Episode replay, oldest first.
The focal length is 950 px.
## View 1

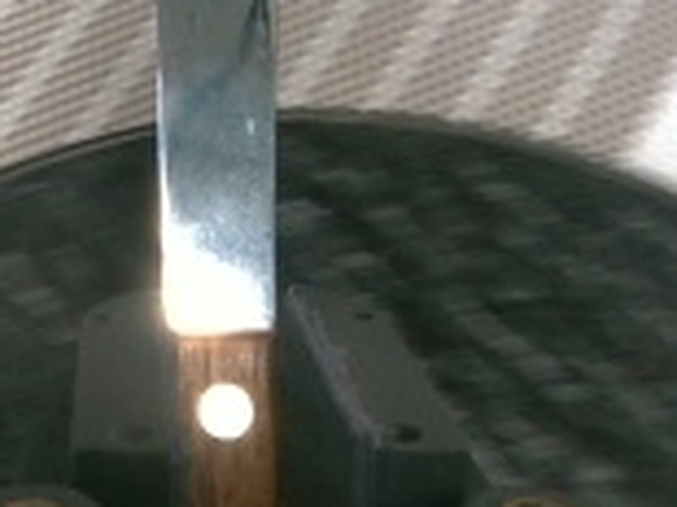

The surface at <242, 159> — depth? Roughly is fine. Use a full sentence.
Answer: The z-distance from the camera to the surface at <242, 159> is 4 inches.
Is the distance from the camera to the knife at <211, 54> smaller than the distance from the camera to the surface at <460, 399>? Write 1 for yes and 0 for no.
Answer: 1
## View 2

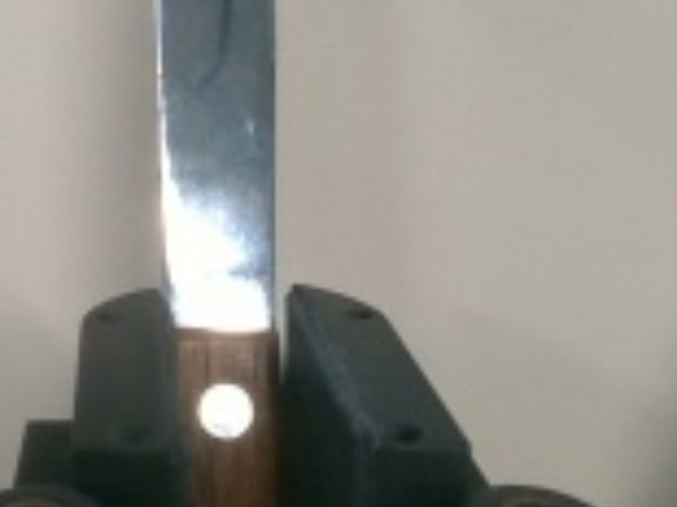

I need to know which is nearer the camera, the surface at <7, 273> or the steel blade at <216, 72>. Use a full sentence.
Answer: Looking at the surface at <7, 273> and the steel blade at <216, 72>, the camera sits closer to the steel blade at <216, 72>.
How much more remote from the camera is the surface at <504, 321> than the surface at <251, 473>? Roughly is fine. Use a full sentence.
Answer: Measured from the camera, the surface at <504, 321> sits behind the surface at <251, 473> by 2 inches.
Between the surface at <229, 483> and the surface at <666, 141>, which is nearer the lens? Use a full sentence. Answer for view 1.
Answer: Out of the surface at <666, 141> and the surface at <229, 483>, closest to the camera is the surface at <229, 483>.
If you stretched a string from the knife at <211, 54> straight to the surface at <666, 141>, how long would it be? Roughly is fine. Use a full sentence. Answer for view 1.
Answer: The distance from the knife at <211, 54> to the surface at <666, 141> is 4 inches.
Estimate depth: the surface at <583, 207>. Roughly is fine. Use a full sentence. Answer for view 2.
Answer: The distance from the camera to the surface at <583, 207> is 6 inches.
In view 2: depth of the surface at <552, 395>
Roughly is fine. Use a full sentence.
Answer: The photo places the surface at <552, 395> at a depth of 6 inches.
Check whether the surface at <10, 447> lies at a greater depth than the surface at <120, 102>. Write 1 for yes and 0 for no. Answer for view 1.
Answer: 0
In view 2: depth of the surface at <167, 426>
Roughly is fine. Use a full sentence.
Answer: Seen from the camera, the surface at <167, 426> lies at a depth of 3 inches.
